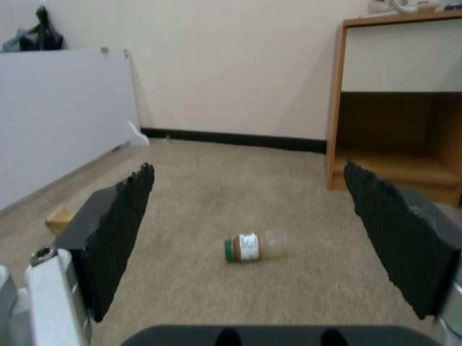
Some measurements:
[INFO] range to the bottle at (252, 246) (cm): 58.8
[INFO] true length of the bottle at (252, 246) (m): 0.175
